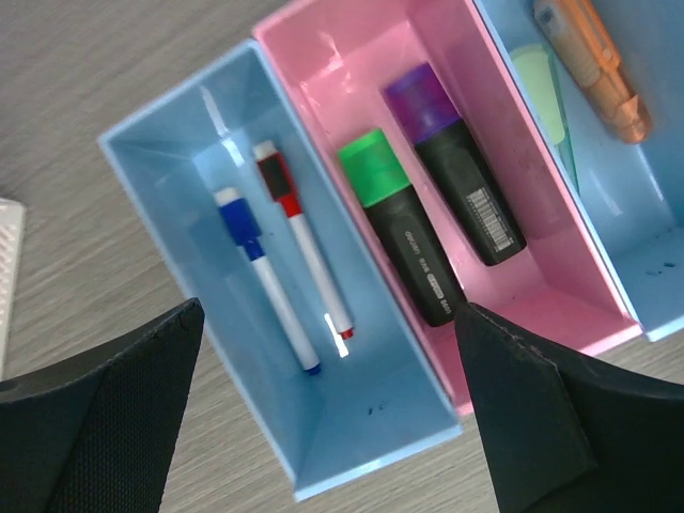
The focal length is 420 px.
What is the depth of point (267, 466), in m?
0.25
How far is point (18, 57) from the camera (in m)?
0.23
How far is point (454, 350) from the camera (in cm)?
20.4
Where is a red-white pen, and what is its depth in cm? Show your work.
Pixel: (271, 165)
Edge pixels: (262, 142), (347, 338)
Span in pixels = √((347 - 262)² + (338 - 142)²) = 214 px
Actual span ≈ 11.4 cm
Distance from the camera = focal length · actual span / span in pixels = 420 · 11.4 / 214 = 22.4 cm
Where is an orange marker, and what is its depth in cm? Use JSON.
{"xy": [571, 24], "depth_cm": 18.9}
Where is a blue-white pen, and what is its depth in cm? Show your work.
Pixel: (243, 229)
Edge pixels: (224, 189), (312, 374)
Span in pixels = √((312 - 224)² + (374 - 189)²) = 205 px
Actual span ≈ 11.3 cm
Distance from the camera = focal length · actual span / span in pixels = 420 · 11.3 / 205 = 23.2 cm
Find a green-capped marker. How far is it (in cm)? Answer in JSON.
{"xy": [381, 184], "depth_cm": 20.9}
